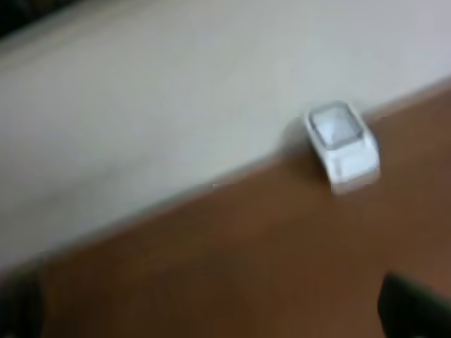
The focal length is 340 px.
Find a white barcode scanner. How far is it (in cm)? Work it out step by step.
Pixel: (340, 135)
Opposite edges: (327, 105), (362, 185)
Size in the image = √((362 − 327)² + (185 − 105)²) = 87 px
True size ≈ 15.7 cm
Depth = focal length × true size / size in the image = 340 × 15.7 / 87 = 61.4 cm
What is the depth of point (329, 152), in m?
0.582
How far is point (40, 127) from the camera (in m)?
0.566
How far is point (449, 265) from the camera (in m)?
0.458
